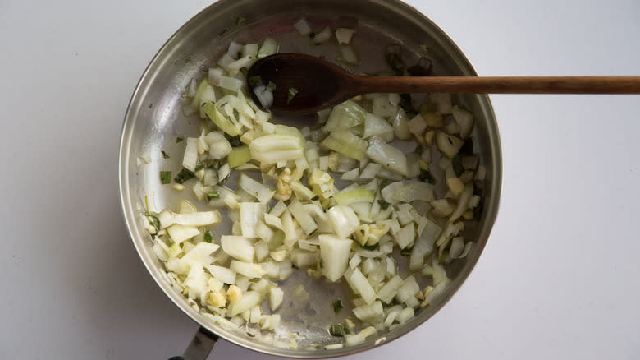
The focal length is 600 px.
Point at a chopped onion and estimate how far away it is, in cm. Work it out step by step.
Location: (387, 156)
Opposite edges: (369, 144), (406, 168)
Span in pixels = √((406 − 369)² + (168 − 144)²) = 44 px
True span ≈ 3.0 cm
Distance = focal length × true span / span in pixels = 600 × 3.0 / 44 = 40.9 cm
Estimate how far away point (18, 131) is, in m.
0.418
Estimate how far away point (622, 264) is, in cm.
42.0
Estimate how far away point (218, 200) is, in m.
0.404
